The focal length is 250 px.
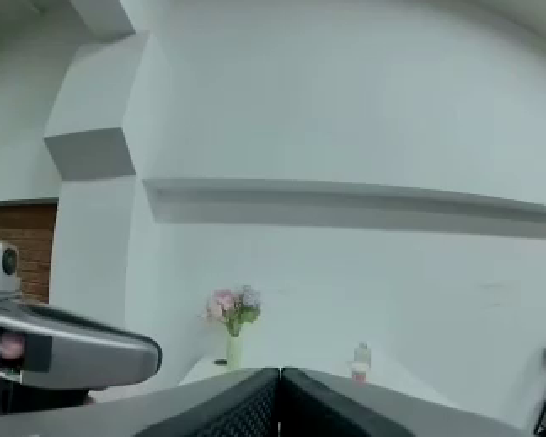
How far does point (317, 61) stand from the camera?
1122 mm

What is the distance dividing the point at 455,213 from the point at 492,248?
294 millimetres

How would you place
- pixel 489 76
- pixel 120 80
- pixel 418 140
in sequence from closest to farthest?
pixel 120 80 → pixel 418 140 → pixel 489 76

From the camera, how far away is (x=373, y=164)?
99.7cm

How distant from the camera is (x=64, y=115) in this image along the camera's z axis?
88.1 cm

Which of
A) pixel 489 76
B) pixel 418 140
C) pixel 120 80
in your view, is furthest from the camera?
pixel 489 76

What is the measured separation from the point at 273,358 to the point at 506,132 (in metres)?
1.647

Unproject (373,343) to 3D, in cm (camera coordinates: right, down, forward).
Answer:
(43.8, 53.7, 98.1)

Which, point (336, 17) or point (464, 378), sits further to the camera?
point (336, 17)

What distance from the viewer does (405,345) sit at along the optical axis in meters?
0.975

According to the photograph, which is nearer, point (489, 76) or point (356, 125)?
point (356, 125)

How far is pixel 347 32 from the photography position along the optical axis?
117.9cm

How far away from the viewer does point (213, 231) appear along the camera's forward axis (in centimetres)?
110.7

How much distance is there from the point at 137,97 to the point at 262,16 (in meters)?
0.807

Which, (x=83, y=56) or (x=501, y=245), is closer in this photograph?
(x=83, y=56)

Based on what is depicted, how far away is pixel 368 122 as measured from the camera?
3.426 feet

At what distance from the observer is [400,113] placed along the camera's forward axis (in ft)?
3.474

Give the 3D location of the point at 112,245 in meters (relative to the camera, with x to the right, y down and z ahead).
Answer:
(-0.634, 0.094, 0.911)

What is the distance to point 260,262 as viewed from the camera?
1.074 metres

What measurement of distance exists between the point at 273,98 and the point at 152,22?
0.757 meters

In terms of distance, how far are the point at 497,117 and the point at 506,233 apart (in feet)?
2.089

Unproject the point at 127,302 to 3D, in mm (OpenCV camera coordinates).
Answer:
(-562, 312, 871)

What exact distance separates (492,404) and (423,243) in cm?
98.8
